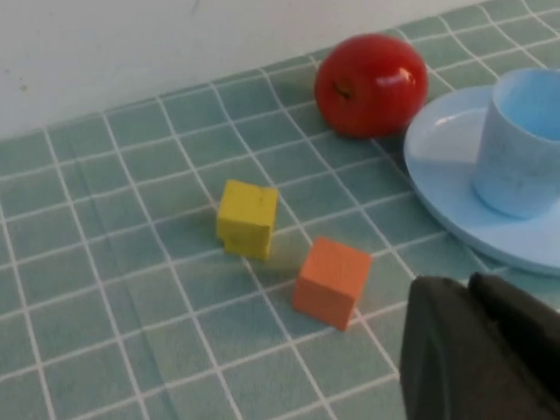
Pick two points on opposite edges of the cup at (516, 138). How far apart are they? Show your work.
Real size ~ 10.6 cm
Edge pixels: (516, 70), (516, 217)
Size in pixels = 217 - 70 = 147 px
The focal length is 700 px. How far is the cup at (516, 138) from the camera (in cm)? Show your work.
Distance = focal length * real size / size in pixels = 700 * 10.6 / 147 = 50.5 cm
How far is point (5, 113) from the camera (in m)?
0.582
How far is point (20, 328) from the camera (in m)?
0.458
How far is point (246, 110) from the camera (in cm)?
62.2
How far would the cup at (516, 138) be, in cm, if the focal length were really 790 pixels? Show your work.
Distance = focal length * real size / size in pixels = 790 * 10.6 / 147 = 57.0 cm
